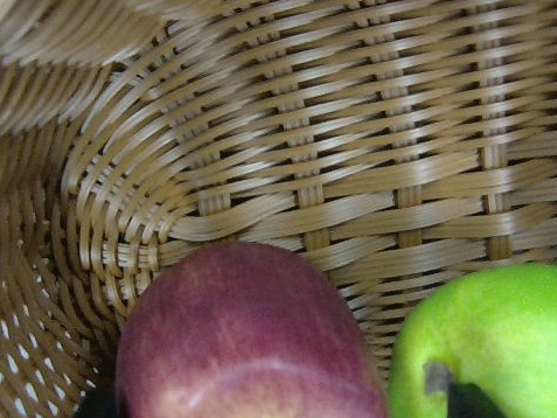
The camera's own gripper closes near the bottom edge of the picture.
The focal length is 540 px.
How far does the maroon apple at (248, 376) sit from the gripper fingertips? Answer: Approx. 38 millimetres
